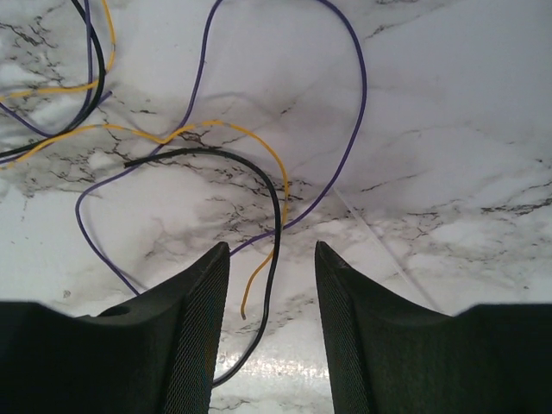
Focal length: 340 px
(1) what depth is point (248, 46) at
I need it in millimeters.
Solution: It's 155 millimeters away.
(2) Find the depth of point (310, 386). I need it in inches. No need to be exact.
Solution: I'd say 7 inches.
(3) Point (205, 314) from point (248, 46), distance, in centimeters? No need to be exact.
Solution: Looks like 12 centimeters.
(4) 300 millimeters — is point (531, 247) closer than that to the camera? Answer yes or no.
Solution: yes
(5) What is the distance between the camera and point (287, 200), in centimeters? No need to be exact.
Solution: I'd estimate 17 centimeters.
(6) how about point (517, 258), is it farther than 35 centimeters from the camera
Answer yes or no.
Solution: no
